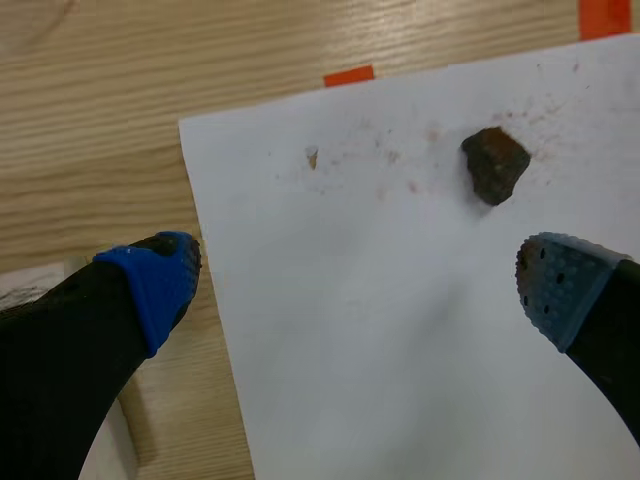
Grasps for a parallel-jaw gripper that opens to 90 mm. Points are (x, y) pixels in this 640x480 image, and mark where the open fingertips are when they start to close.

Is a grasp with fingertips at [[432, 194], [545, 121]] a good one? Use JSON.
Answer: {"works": true}

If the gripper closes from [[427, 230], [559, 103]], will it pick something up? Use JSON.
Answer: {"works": true}

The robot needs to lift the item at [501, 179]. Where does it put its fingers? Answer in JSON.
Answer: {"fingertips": [[477, 102], [494, 232]]}

